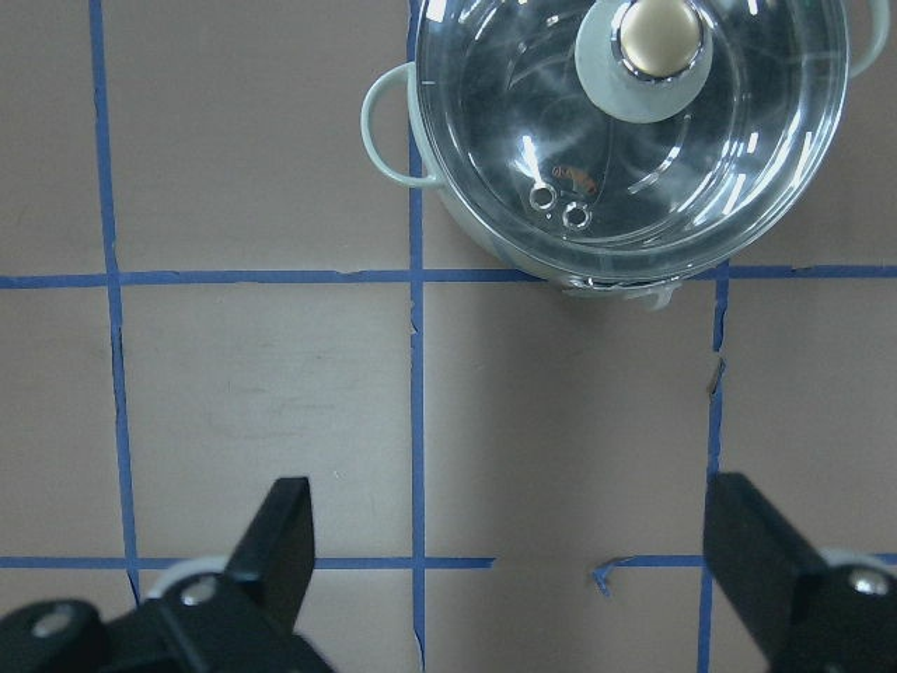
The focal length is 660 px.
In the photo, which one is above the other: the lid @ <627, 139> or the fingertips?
The lid @ <627, 139> appears above the fingertips in the photo.
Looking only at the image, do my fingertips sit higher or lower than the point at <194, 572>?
The fingertips are higher in the image.
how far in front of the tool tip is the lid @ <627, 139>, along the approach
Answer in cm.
Around 32.7 cm forward.
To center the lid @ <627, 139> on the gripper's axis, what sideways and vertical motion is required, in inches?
Go 3.8 in to the right and 4.3 in up.
